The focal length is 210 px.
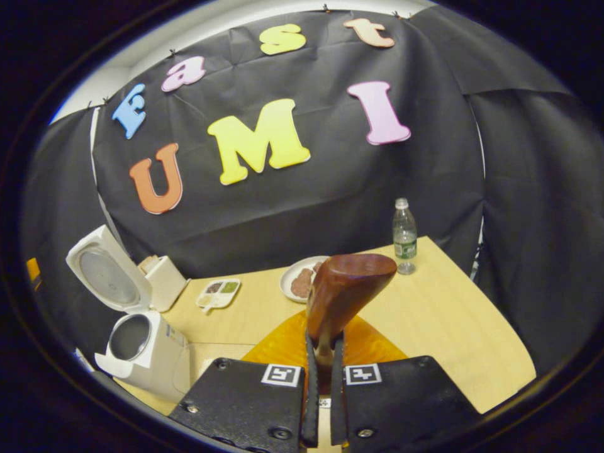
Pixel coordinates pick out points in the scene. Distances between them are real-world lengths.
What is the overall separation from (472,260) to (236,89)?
55.19 inches

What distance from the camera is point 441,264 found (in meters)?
0.45

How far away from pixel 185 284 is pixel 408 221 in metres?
0.88

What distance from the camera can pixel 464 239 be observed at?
71.4 cm

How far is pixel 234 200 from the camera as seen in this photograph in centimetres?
74.8

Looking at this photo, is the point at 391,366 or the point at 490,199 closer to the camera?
the point at 391,366

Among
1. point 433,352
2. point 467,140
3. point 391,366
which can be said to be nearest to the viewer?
point 391,366

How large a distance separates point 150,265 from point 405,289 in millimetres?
868

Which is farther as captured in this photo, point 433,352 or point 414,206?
point 414,206

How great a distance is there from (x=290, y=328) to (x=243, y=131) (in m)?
0.77

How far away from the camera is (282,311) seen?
0.49 m

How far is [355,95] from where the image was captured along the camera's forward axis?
1.914ft

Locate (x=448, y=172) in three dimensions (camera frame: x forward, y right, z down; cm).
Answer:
(63.0, 58.3, -25.6)

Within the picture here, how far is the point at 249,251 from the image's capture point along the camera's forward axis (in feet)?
2.62

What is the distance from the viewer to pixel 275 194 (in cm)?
72.9

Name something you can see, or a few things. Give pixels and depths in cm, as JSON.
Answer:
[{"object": "wooden spoon", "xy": [341, 296], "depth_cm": 7.7}]

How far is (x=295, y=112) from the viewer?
0.64m

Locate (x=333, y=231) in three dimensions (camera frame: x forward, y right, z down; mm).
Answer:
(752, 119, 20)
